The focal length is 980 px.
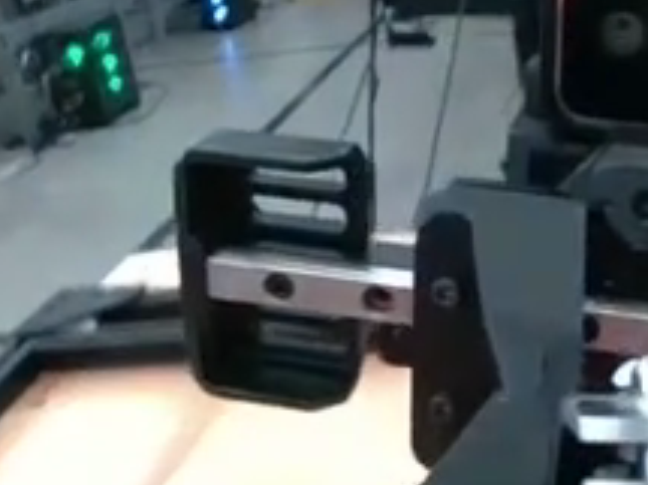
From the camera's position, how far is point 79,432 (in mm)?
551

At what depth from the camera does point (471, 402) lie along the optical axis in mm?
177

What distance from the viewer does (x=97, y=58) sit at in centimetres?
483.9

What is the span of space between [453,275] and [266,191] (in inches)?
1.95

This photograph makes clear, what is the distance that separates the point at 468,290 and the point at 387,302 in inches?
1.19

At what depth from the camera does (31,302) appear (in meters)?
3.056

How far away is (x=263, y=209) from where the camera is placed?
20.5 centimetres

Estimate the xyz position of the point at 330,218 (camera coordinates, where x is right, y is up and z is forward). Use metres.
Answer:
(0.002, 0.005, 0.204)

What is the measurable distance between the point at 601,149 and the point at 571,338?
0.172ft

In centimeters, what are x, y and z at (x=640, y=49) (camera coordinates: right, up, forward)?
(6.0, 3.7, 17.9)

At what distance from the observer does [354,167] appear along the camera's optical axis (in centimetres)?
19.9

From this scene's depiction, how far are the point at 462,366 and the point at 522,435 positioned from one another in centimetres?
8.8

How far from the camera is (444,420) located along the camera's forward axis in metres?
0.183

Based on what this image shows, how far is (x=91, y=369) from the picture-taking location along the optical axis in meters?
0.616

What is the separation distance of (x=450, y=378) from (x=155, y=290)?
502 millimetres

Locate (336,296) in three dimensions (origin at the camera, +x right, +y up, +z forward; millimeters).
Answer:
(3, -11, 197)

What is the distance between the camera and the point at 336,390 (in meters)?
0.205
